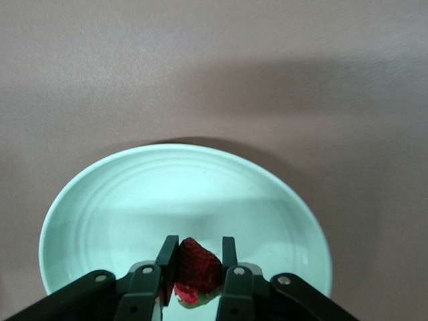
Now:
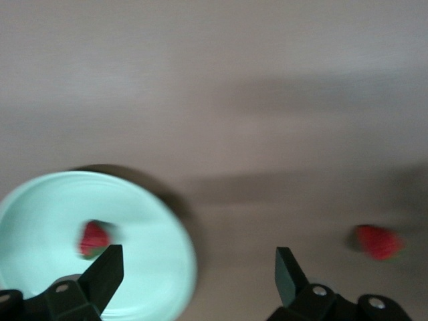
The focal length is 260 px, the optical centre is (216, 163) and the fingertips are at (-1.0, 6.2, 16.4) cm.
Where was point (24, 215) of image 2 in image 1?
[81, 209]
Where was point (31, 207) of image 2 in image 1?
[90, 198]
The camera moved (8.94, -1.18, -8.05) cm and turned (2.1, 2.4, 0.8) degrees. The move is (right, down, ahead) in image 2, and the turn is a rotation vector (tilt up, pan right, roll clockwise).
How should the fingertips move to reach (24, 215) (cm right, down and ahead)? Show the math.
In image 1: (81, 209)
Lens distortion: small
Without the rotation = (81, 209) rotated by (-2.1, -2.4, -0.8) degrees = (67, 222)
Shift in x = 67 - 24 = 43 px
Pixels from centre = 67 - 216 = -149 px
Depth = (focal length * move right - pixels from centre * move ahead) / shift = (260 * 8.94 - (-149) * (-8.05)) / 43 = (2324.4 - 1199.45) / 43 = 1124.95 / 43 = 26.2 cm
Right of the camera ≈ -19.5 cm
Down from the camera ≈ 5.3 cm
Offset = (right, down, depth) - fingertips = (-19.5, 5.3, 26.2) - (-1.0, 6.2, 16.4) = (-18.5, -0.9, 9.8) cm
Would the fingertips close on that exact spot? no
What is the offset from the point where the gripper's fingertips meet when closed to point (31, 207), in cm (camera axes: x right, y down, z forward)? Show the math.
In image 1: (90, 198)
Lens distortion: small
Without the rotation = (90, 198) rotated by (-2.1, -2.4, -0.8) degrees = (76, 211)
Shift in x = 76 - 31 = 45 px
Pixels from centre = 76 - 216 = -140 px
Depth = (focal length * move right - pixels from centre * move ahead) / shift = (260 * 8.94 - (-140) * (-8.05)) / 45 = (2324.4 - 1127) / 45 = 1197.4 / 45 = 26.6 cm
Right of the camera ≈ -19.0 cm
Down from the camera ≈ 4.6 cm
Offset = (right, down, depth) - fingertips = (-19.0, 4.6, 26.6) - (-1.0, 6.2, 16.4) = (-18.0, -1.6, 10.2) cm
Would the fingertips close on that exact spot? no
